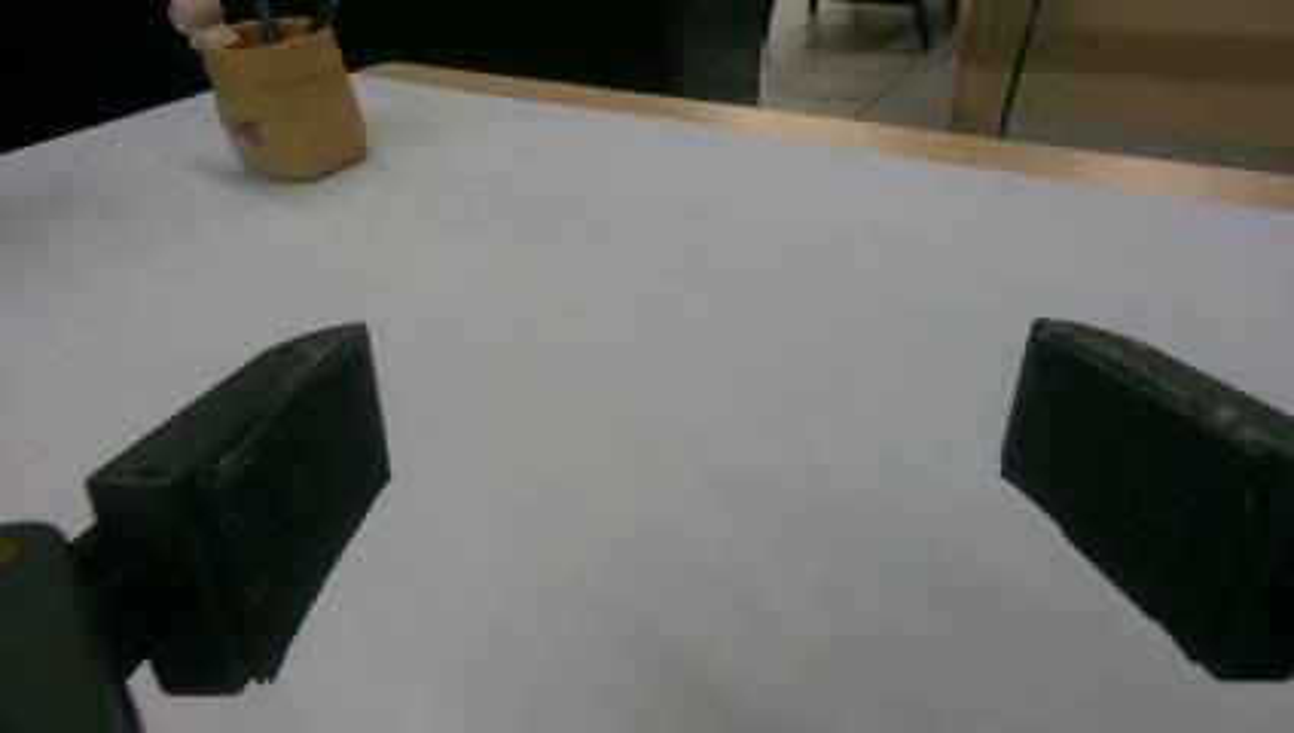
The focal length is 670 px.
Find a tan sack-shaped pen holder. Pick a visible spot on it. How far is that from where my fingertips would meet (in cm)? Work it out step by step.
Where the fingertips would meet: pixel (698, 404), depth ≈ 11.2 cm
Tan sack-shaped pen holder: pixel (282, 83), depth ≈ 37.0 cm
Forward = object depth − fingertip depth = 37.0 − 11.2 = 25.8 cm
Right of the fingertips ≈ -21.3 cm
Down from the fingertips ≈ -16.5 cm
Total distance = √(forward² + right² + down²) = √(25.8² + (-21.3)² + (-16.5)²) = 37.3 cm
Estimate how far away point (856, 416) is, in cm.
21.4
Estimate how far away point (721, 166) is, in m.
0.380
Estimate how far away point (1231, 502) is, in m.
0.061
